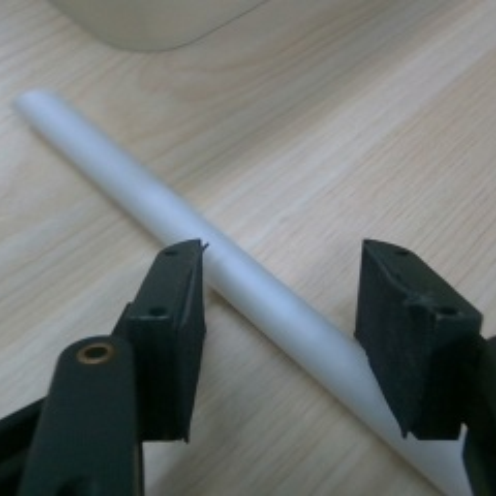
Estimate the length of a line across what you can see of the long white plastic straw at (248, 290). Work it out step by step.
Actual span ≈ 1.1 cm
Endpoints: (235, 305), (265, 271)
Span in the image = sqrt((265 - 235)^2 + (305 - 271)^2) = 45 px
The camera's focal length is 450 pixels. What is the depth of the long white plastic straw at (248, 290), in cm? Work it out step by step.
Distance = focal length * actual span / span in the image = 450 * 1.1 / 45 = 11.0 cm
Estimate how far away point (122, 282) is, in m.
0.117
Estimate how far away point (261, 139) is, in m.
0.140
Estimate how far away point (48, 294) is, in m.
0.115
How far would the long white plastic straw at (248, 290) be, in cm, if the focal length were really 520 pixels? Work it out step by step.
Distance = focal length * actual span / span in the image = 520 * 1.1 / 45 = 12.7 cm
